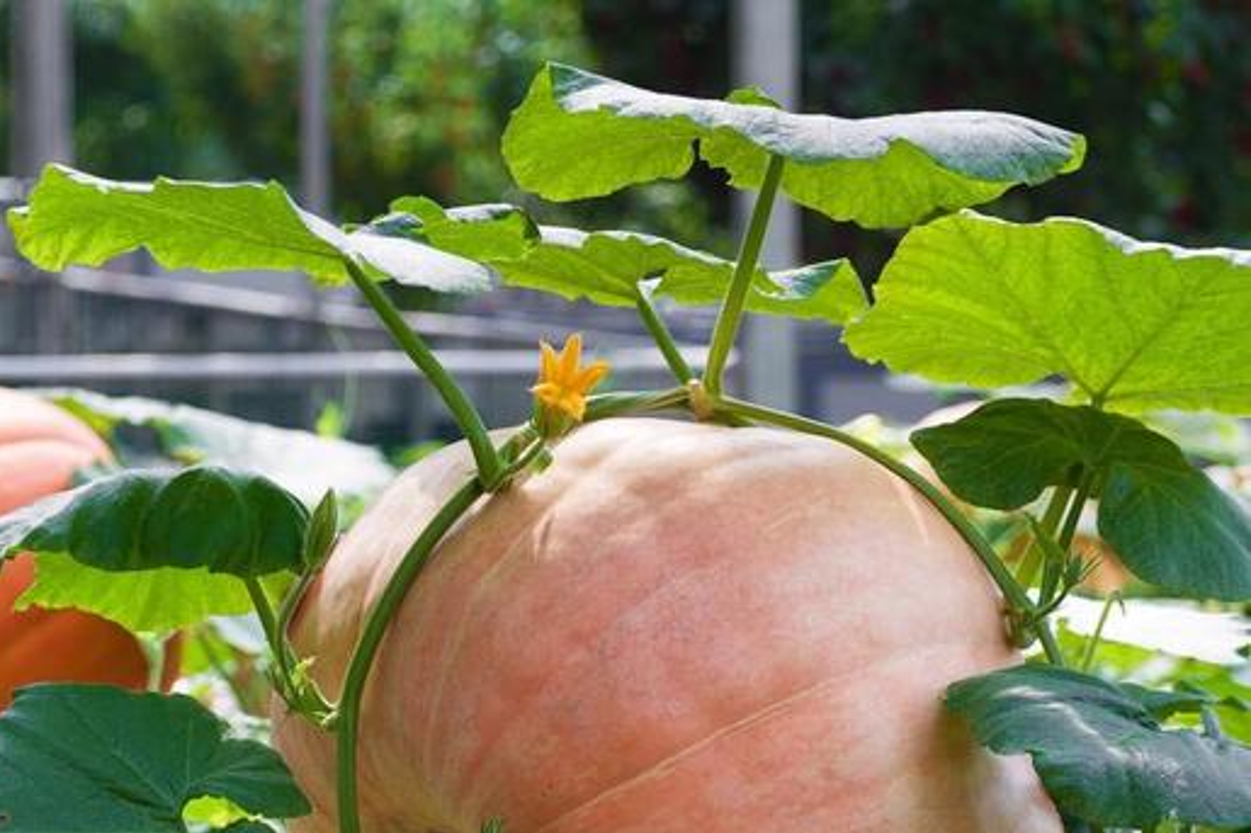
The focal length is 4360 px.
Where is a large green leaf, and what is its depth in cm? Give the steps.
Position in the image: (751, 132)
Endpoints: (508, 132), (1077, 166)
Apparent span = √((1077 - 508)² + (166 - 132)²) = 570 px
Actual span ≈ 39.2 cm
Distance from the camera = focal length × actual span / apparent span = 4360 × 39.2 / 570 = 299.8 cm
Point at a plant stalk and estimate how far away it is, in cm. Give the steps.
Position in the image: (742, 278)
Endpoints: (708, 394), (778, 156)
Apparent span = √((778 - 708)² + (394 - 156)²) = 248 px
Actual span ≈ 17.2 cm
Distance from the camera = focal length × actual span / apparent span = 4360 × 17.2 / 248 = 302.4 cm
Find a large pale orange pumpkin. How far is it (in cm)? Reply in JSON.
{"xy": [700, 741], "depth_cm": 286.6}
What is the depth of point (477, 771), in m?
2.90
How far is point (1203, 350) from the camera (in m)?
3.00
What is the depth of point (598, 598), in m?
2.89
